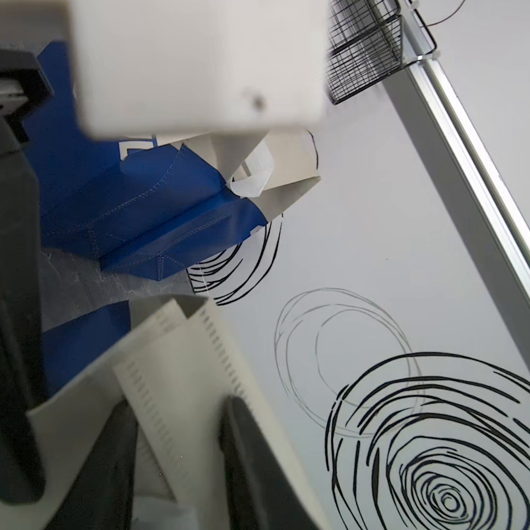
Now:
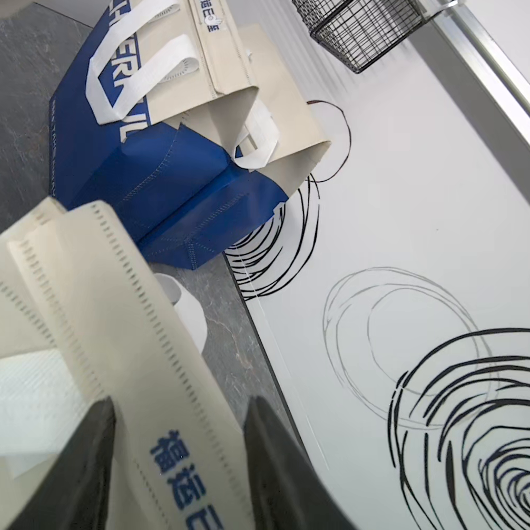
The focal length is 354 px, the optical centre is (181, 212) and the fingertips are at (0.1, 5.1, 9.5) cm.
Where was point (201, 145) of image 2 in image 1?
[199, 167]
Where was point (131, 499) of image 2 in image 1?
out of view
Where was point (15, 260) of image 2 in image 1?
[120, 384]
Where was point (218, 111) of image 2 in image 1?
[224, 137]
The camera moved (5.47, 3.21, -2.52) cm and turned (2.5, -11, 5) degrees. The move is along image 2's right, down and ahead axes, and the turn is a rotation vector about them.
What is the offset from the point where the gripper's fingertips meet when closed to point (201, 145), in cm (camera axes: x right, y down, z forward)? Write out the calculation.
In image 1: (199, 167)
Lens distortion: small
Corrected for the turn = (199, 167) rotated by (-2.5, 11, -5) degrees = (265, 177)
Disparity in x = 265 - 201 = 64 px
Pixels from centre = 265 - 181 = 84 px
Depth = (focal length × move right - pixels from centre × move ahead) / disparity = (354 × 5.47 - 84 × (-2.52)) / 64 = (1936.38 - (-211.68)) / 64 = 2148.06 / 64 = 33.6 cm
Right of the camera ≈ 1.9 cm
Down from the camera ≈ -6.0 cm
From the fingertips = (right, down, depth) - fingertips = (1.9, -6.0, 33.6) - (0.1, 5.1, 9.5) = (1.8, -11.1, 24.1) cm
Would closing now pinch that exact spot? no
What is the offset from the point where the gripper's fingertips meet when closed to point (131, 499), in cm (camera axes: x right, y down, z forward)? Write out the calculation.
In image 1: out of view, so can't triangulate
Estimated depth ≈ 10.1 cm
Right of the camera ≈ -1.4 cm
Down from the camera ≈ 7.7 cm
From the fingertips = (right, down, depth) - fingertips = (-1.4, 7.7, 10.1) - (0.1, 5.1, 9.5) = (-1.5, 2.6, 0.6) cm
Would closing now pinch that exact spot? no
